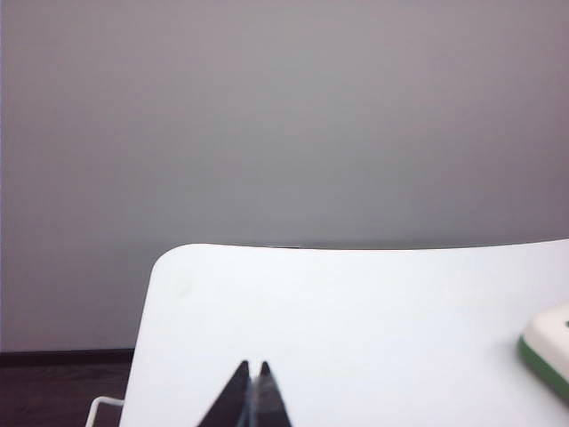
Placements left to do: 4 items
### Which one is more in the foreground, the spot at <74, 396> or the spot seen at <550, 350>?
spot seen at <550, 350>

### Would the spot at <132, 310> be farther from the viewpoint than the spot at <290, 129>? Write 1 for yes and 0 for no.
1

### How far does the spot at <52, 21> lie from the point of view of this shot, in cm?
60.7

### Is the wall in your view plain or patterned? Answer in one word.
Plain

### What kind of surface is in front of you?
A white tabletop with rounded corners

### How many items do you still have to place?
4 items

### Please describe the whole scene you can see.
A white table with a rounded corner stands in front of a plain grey wall, with a strip of dark floor visible at the lower left. A white object with a green lower edge is partly in view at the right, and dark pointed gripper tips show at the bottom. The rest of the visible tabletop is mostly empty.

